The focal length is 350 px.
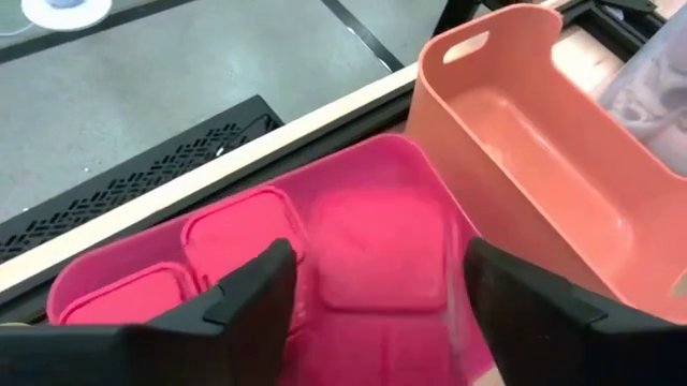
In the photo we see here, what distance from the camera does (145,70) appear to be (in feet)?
4.254

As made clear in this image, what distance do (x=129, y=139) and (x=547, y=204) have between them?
127.8 cm

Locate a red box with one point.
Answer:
(376, 252)

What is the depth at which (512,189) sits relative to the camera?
0.608 feet

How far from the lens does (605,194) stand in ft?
0.905

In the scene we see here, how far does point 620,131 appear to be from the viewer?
251mm

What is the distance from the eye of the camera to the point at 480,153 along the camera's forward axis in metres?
0.192

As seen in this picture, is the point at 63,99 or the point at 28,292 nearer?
the point at 28,292

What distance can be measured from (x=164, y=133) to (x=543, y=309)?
1331 millimetres

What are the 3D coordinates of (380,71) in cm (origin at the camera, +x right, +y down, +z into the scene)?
(14.2, -52.7, 146.2)

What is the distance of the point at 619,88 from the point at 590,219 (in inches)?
3.96

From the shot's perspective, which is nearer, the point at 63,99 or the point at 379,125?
the point at 379,125

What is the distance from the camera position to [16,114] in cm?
115.1

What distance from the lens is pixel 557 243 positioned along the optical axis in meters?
0.178

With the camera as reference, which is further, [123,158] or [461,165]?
[123,158]

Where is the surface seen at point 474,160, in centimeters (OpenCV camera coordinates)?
(7.3, -2.1, 19.8)

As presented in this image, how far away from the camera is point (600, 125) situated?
26.0 centimetres

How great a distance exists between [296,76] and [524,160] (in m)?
1.232
